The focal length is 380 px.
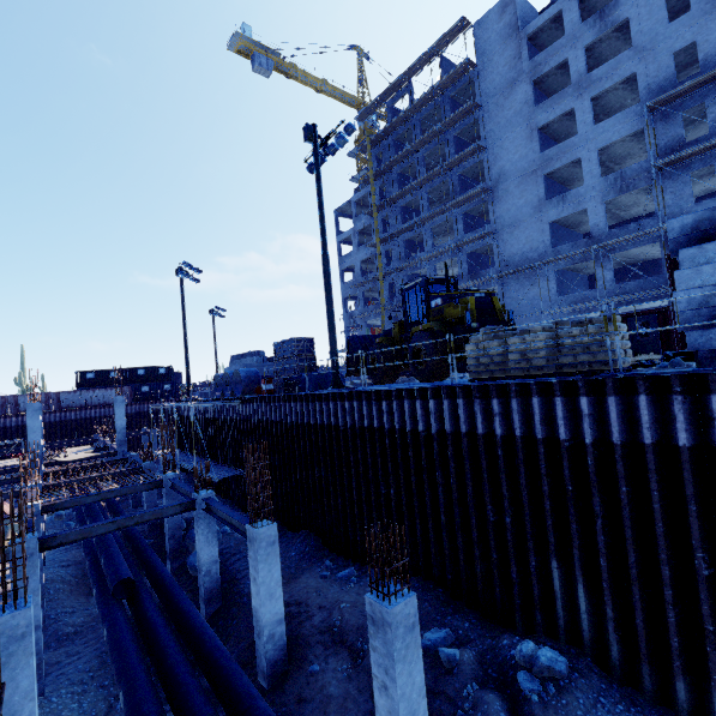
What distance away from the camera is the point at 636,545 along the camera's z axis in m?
7.24

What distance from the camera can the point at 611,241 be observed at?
26.8 metres

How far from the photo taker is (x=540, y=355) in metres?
9.44

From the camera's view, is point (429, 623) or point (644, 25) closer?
point (429, 623)

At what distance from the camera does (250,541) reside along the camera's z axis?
33.4ft

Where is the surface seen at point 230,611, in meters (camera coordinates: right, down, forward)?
(-4.42, 8.81, 13.34)

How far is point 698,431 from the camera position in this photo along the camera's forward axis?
6.56 meters

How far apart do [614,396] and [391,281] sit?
3961 cm

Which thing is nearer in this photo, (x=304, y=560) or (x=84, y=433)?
(x=304, y=560)

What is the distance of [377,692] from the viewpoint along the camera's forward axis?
248 inches

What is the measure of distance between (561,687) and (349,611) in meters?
5.53

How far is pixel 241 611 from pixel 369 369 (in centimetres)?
1060

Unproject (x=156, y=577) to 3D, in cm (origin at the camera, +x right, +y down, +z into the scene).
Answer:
(-734, 799, 1396)

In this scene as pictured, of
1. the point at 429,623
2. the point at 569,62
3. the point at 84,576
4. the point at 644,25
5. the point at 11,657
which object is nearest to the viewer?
the point at 11,657

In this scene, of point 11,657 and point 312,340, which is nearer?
point 11,657

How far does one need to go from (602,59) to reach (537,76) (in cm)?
504

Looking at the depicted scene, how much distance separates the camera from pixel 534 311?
3259 centimetres

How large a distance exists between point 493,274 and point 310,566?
29.7 m

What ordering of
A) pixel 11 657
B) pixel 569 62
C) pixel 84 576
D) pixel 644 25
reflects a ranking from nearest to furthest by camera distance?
pixel 11 657 < pixel 84 576 < pixel 644 25 < pixel 569 62

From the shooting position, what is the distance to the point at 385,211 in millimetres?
46059

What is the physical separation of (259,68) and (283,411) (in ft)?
187

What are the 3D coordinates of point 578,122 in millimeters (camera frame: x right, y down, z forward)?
(16886, -17990, 29407)

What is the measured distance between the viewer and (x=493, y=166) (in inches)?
1377
